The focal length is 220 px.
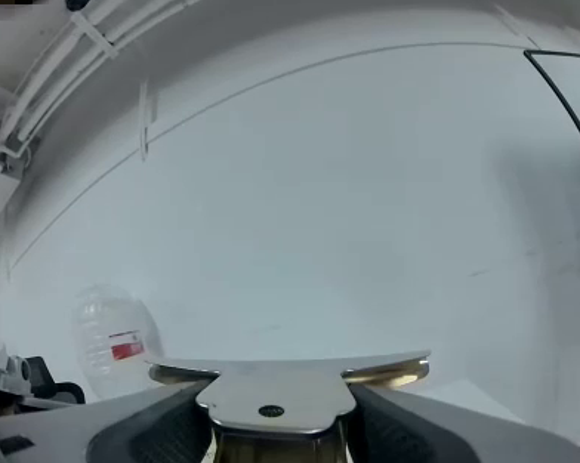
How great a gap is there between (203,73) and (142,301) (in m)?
1.335

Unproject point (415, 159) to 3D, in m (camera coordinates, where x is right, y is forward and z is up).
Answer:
(0.462, 0.784, 0.282)

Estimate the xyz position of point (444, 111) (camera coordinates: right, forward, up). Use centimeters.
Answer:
(63.8, 81.2, 52.3)

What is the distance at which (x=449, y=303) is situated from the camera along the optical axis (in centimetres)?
62.8

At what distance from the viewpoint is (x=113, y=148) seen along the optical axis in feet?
4.073

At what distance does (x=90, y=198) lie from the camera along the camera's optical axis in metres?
1.192

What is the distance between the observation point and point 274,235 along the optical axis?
82.3cm

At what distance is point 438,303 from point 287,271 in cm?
52.7

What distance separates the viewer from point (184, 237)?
0.917 metres

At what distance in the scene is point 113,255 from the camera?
3.322ft

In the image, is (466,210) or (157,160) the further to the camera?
(157,160)

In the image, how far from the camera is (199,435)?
6.0 cm

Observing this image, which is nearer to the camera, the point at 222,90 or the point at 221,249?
the point at 221,249

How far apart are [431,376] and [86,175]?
88.12 inches

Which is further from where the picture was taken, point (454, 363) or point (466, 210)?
point (466, 210)

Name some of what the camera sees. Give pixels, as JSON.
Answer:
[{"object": "scraper", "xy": [274, 417]}]

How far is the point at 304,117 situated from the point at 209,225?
605 millimetres

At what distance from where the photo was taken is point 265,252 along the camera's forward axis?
0.815 meters
